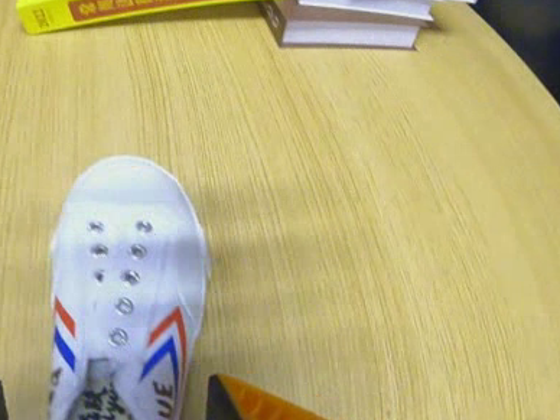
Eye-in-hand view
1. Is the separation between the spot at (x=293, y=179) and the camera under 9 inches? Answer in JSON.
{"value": false}
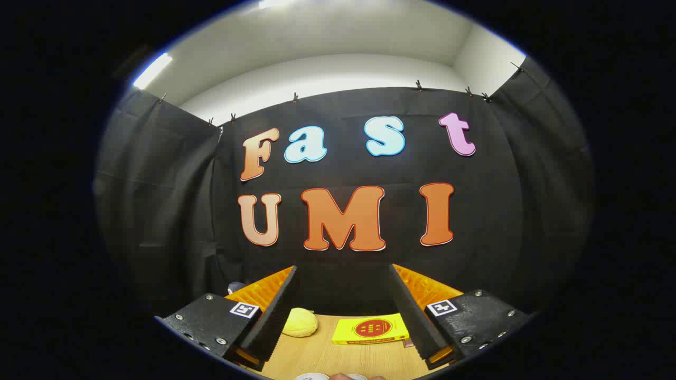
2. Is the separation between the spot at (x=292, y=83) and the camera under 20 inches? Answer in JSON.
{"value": false}
